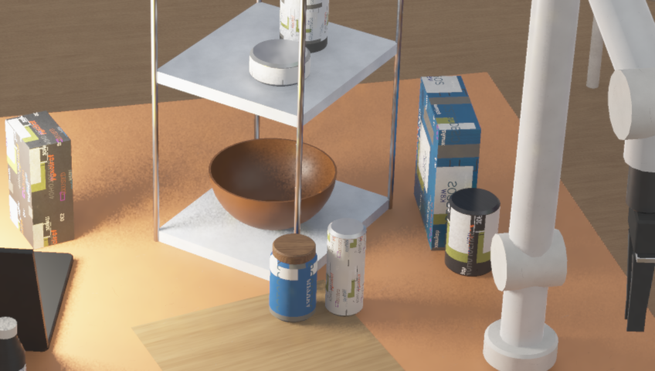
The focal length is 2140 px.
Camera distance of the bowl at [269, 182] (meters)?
3.2 m or so.
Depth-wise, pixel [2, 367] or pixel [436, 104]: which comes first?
Pretty sure it's pixel [2, 367].
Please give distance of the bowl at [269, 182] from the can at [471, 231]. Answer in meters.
It's about 0.4 m.
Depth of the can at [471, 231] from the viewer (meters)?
Roughly 3.0 m.
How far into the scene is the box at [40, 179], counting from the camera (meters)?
3.1 m or so.
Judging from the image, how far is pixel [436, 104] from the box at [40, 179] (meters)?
Just about 0.6 m.
